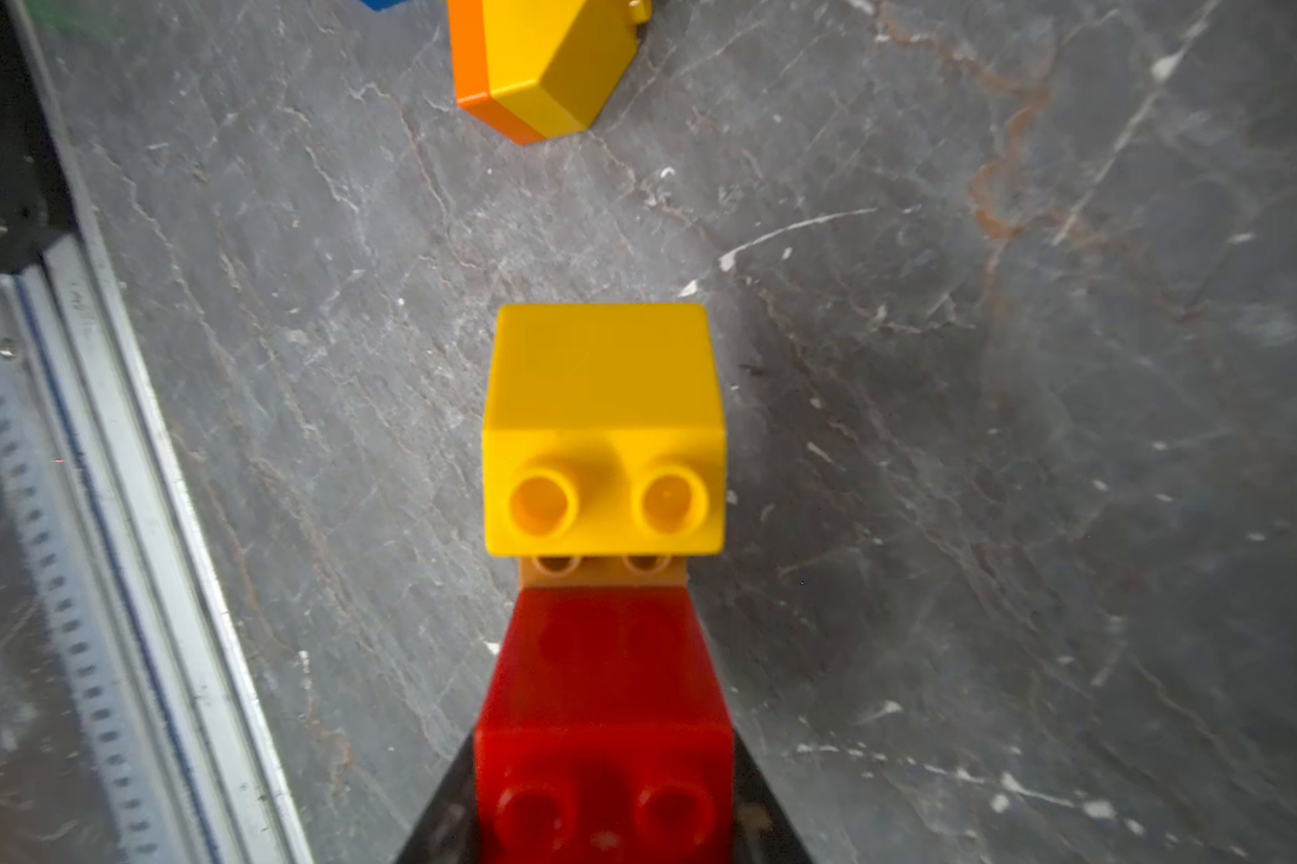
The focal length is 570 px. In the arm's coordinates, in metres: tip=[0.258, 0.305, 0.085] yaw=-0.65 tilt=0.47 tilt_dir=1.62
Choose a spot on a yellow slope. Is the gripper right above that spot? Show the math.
Yellow slope: pixel (604, 408)
Where the gripper would land: (616, 748)
Error right in the picture ≈ -0.001 m
Error up in the picture ≈ 0.054 m
Picture right, in the arm's axes = (cos(yaw), sin(yaw)) = (cos(-0.65), sin(-0.65)) = (0.796, -0.605)
Picture up, in the arm's axes = (-sin(yaw), cos(yaw)) = (0.605, 0.796)
Move = error right × picture right + error up × picture up = -0.001 × (0.796, -0.605) + 0.054 × (0.605, 0.796) = (0.032, 0.044) m
New position = tip + move = (0.258, 0.305) + (0.032, 0.044) = (0.290, 0.349) m
Distance to move = √(0.032² + 0.044²) = 0.054 m
Lined up (within 0.02 m)? 0.054 ≥ 0.02, so no
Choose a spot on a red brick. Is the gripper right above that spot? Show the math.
Red brick: pixel (604, 679)
Where the gripper would land: (616, 748)
Error right in the picture ≈ 0.003 m
Error up in the picture ≈ 0.020 m
Picture right, in the arm's axes = (cos(yaw), sin(yaw)) = (cos(-0.65), sin(-0.65)) = (0.796, -0.605)
Picture up, in the arm's axes = (-sin(yaw), cos(yaw)) = (0.605, 0.796)
Move = error right × picture right + error up × picture up = 0.003 × (0.796, -0.605) + 0.020 × (0.605, 0.796) = (0.014, 0.014) m
New position = tip + move = (0.258, 0.305) + (0.014, 0.014) = (0.272, 0.319) m
Distance to move = √(0.014² + 0.014²) = 0.01980 m
Lined up (within 0.02 m)? 0.01980 < 0.02, so yes
